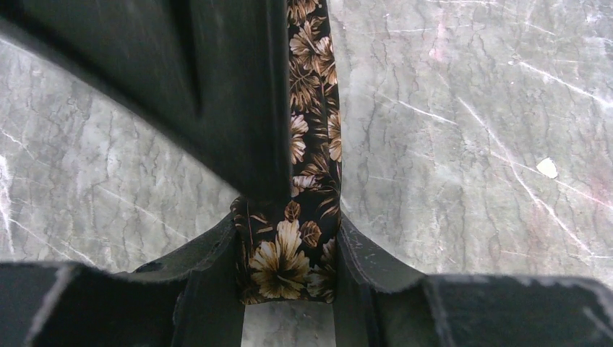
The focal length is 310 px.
From where the camera stands, is the spot at pixel (276,213) or the spot at pixel (209,301) closer? Answer: The spot at pixel (209,301)
From where the camera stands, is the spot at pixel (126,223) or the spot at pixel (243,120) closer? Answer: The spot at pixel (243,120)
From where the camera stands, is the spot at pixel (29,103) or the spot at pixel (66,42) closer? Answer: The spot at pixel (66,42)
